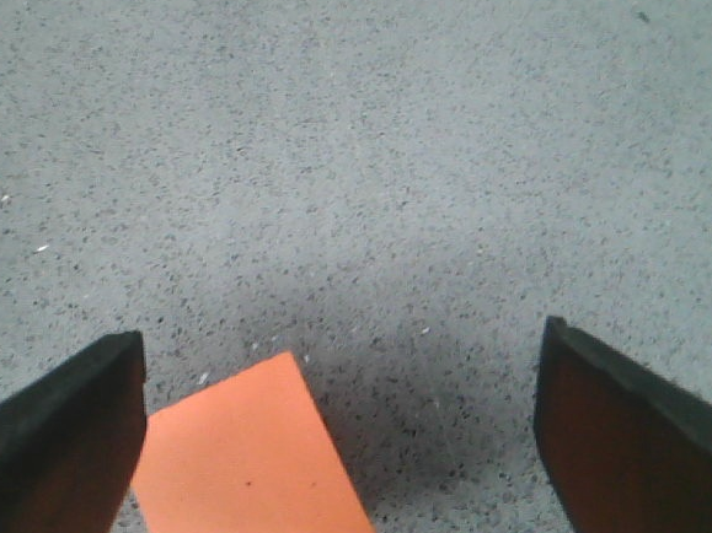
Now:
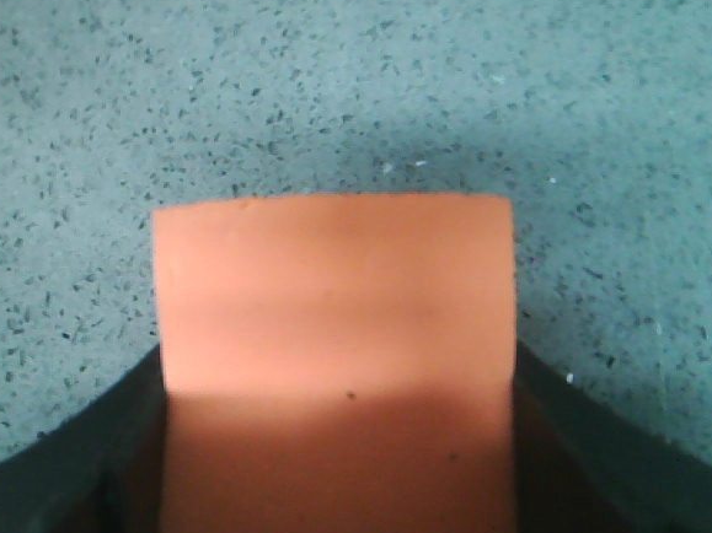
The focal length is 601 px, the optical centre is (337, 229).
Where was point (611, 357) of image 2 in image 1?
[413, 430]
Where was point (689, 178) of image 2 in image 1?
[433, 307]
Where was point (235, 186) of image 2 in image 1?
[155, 384]
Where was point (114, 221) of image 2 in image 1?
hidden
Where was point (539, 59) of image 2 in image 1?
[331, 256]
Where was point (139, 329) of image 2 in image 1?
hidden
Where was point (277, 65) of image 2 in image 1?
[168, 298]
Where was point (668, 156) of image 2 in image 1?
[418, 297]
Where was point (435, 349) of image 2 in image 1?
[280, 448]
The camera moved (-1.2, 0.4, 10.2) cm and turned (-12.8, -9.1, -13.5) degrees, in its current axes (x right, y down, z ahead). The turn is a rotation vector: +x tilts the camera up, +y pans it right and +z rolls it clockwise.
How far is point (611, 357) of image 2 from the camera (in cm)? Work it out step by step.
Same point in image 1: (413, 430)
Lens distortion: small
Without the rotation = (413, 430) rotated by (12.8, 9.1, 13.5) degrees = (473, 316)
Disparity in x = 473 - 611 = -138 px
Pixels from centre = 473 - 337 = 136 px
Depth = (focal length * move right - pixels from centre * move ahead) / disparity = (601 * (-1.2) - 136 * 10.2) / (-138) = (-721.2 - 1387.2) / (-138) = -2108.4 / (-138) = 15.3 cm
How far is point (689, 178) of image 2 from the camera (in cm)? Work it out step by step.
Same point in image 1: (433, 307)
Lens distortion: small
Without the rotation = (433, 307) rotated by (12.8, 9.1, 13.5) degrees = (527, 206)
Disparity in x = 527 - 689 = -162 px
Pixels from centre = 527 - 337 = 190 px
Depth = (focal length * move right - pixels from centre * move ahead) / disparity = (601 * (-1.2) - 190 * 10.2) / (-162) = (-721.2 - 1938) / (-162) = -2659.2 / (-162) = 16.4 cm
